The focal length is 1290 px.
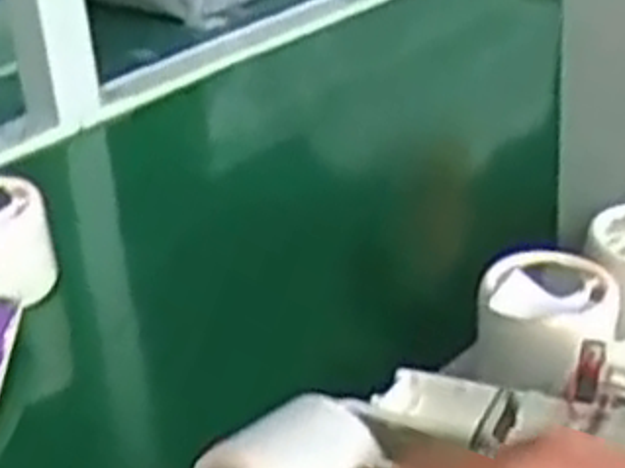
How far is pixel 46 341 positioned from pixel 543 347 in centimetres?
29.0

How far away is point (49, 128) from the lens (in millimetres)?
903

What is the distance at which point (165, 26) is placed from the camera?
1.084m

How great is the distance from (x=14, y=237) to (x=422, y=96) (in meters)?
0.899

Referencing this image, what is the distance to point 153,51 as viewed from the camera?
1.054m

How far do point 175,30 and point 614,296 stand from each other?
63.3 cm

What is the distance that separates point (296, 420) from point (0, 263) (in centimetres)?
25.2

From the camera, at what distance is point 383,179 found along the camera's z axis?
5.393ft

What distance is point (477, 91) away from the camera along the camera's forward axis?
1557 millimetres

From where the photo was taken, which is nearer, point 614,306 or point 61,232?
point 614,306

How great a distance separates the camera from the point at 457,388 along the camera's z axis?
0.521 metres

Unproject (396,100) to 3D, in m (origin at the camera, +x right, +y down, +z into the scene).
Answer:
(0.094, -0.150, 1.479)

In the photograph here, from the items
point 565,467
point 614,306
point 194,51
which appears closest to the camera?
point 565,467

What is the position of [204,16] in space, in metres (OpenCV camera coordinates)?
(-0.093, -0.186, 1.111)

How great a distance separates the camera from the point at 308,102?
1318 mm

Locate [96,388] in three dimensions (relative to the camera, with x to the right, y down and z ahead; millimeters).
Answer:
(-161, 116, 954)

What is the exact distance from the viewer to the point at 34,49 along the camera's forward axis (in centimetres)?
89.2

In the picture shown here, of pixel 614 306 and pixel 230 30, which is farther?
pixel 230 30

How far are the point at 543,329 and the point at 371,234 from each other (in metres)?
1.193

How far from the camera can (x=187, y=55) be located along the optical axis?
1.086 metres

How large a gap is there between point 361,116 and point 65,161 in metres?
0.606

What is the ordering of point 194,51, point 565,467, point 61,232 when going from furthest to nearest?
point 194,51 → point 61,232 → point 565,467

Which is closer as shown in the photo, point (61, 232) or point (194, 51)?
point (61, 232)
